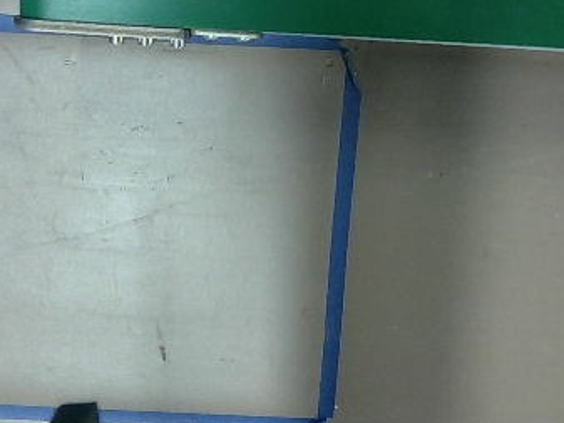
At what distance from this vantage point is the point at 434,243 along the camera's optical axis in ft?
1.51

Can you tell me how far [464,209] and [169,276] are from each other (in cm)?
17.8

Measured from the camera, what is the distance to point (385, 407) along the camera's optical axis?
0.49 metres

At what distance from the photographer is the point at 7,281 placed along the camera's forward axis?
1.529 ft

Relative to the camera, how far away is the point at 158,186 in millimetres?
448

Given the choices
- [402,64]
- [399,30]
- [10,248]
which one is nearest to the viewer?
[399,30]

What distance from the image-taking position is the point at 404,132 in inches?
17.32

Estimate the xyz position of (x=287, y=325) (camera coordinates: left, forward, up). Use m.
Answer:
(-0.003, 0.477, -0.068)

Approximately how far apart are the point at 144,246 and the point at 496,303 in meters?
0.21

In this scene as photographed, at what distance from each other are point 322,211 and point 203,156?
0.08 metres

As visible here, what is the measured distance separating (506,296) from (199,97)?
21.8 cm

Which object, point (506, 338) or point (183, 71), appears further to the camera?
point (506, 338)

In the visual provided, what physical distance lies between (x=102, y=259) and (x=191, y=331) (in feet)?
0.23

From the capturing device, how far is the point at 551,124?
439mm

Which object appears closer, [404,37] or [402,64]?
[404,37]

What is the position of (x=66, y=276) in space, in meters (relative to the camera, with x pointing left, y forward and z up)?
(0.128, 0.465, -0.038)

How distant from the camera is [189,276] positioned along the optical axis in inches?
18.36

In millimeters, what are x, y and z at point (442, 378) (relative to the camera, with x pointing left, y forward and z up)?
(-99, 490, -102)

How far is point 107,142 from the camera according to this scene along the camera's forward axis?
44.0 centimetres

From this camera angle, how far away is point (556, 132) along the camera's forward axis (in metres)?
0.44

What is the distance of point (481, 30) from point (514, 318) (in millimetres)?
200

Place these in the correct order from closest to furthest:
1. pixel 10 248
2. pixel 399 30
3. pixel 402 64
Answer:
pixel 399 30
pixel 402 64
pixel 10 248

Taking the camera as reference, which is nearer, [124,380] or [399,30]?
[399,30]
